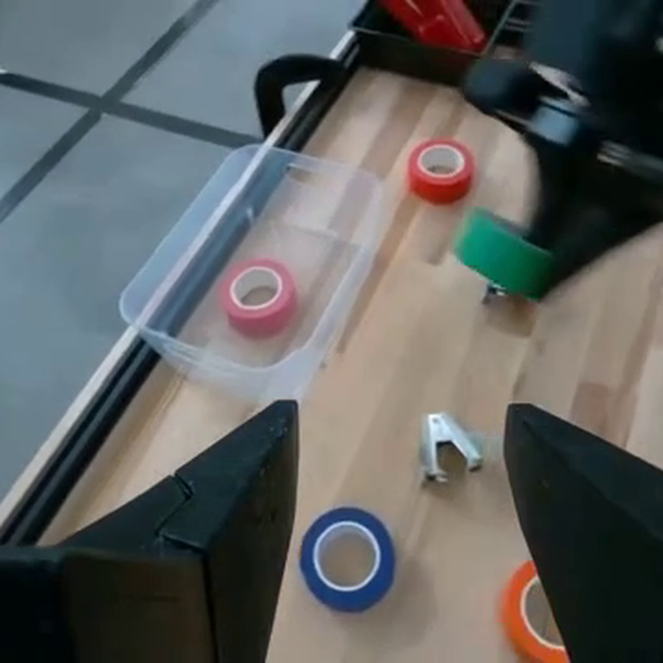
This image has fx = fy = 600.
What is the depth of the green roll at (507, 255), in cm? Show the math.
Physical size ≈ 5.1 cm
Opposite edges: (462, 228), (546, 280)
Apparent size = sqrt((546 - 462)^2 + (280 - 228)^2) = 99 px
Distance from the camera = focal length * physical size / apparent size = 600 * 5.1 / 99 = 30.9 cm
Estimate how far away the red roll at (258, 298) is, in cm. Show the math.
Physical size ≈ 6.0 cm
Opposite edges: (223, 305), (296, 291)
Apparent size = sqrt((296 - 223)^2 + (305 - 291)^2) = 74 px
Distance from the camera = focal length * physical size / apparent size = 600 * 6.0 / 74 = 48.6 cm
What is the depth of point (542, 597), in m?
0.38
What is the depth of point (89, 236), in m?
1.77
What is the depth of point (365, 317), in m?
0.50
